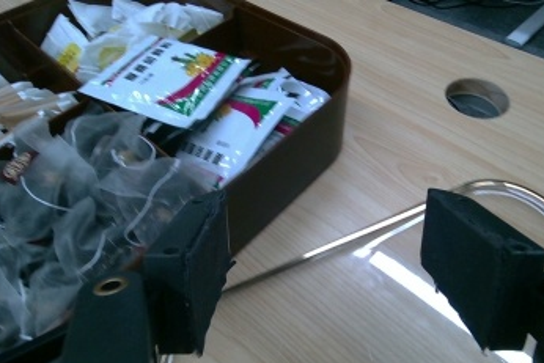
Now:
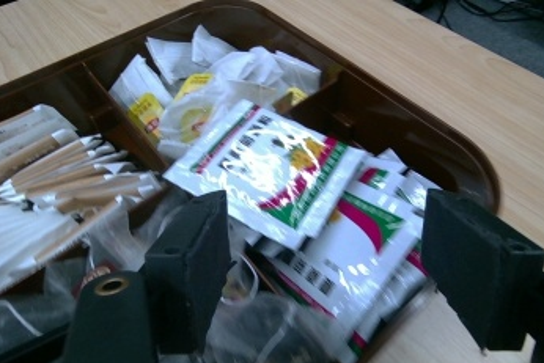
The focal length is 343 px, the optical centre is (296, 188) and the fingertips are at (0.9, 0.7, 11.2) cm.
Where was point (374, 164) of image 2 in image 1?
[266, 76]
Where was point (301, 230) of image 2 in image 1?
[192, 116]
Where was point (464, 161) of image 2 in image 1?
[333, 61]
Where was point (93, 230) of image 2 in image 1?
[17, 134]
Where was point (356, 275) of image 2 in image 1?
[240, 145]
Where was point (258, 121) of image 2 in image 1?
[160, 46]
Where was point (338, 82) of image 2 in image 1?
[235, 18]
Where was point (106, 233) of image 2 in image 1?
[29, 135]
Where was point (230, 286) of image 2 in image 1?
[130, 157]
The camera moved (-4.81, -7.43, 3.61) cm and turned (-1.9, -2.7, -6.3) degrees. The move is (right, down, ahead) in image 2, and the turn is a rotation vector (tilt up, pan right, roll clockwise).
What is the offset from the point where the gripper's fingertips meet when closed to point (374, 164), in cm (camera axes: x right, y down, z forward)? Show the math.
Same point in image 1: (266, 76)
Lens distortion: small
Corrected for the turn = (266, 76) rotated by (1.9, 2.7, 6.3) degrees = (295, 62)
Disparity in y = 62 - 164 = -102 px
Pixels from centre = 62 - 188 = -126 px
Depth = (focal length * move down - pixels from centre * move ahead) / disparity = (343 * (-7.43) - (-126) * 3.61) / (-102) = (-2548.49 - (-454.86)) / (-102) = -2093.63 / (-102) = 20.5 cm
Right of the camera = (x - centre x) * depth / focal length = (374 - 296) * 20.5 / 343 = 4.7 cm
Down from the camera = (y - centre y) * depth / focal length = (164 - 188) * 20.5 / 343 = -1.4 cm
From the fingertips = (right, down, depth) - fingertips = (4.7, -1.4, 20.5) - (0.9, 0.7, 11.2) = (3.8, -2.1, 9.3) cm
Between the fingers? no
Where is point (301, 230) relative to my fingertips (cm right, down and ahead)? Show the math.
Same point in image 1: (192, 116)
Lens distortion: small
Corrected for the turn = (192, 116) rotated by (1.9, 2.7, 6.3) degrees = (218, 95)
Disparity in y = 95 - 230 = -135 px
Pixels from centre = 95 - 188 = -93 px
Depth = (focal length * move down - pixels from centre * move ahead) / disparity = (343 * (-7.43) - (-93) * 3.61) / (-135) = (-2548.49 - (-335.73)) / (-135) = -2212.76 / (-135) = 16.4 cm
Right of the camera = (x - centre x) * depth / focal length = (301 - 296) * 16.4 / 343 = 0.2 cm
Down from the camera = (y - centre y) * depth / focal length = (230 - 188) * 16.4 / 343 = 2.0 cm
From the fingertips = (right, down, depth) - fingertips = (0.2, 2.0, 16.4) - (0.9, 0.7, 11.2) = (-0.7, 1.3, 5.2) cm
Between the fingers? no
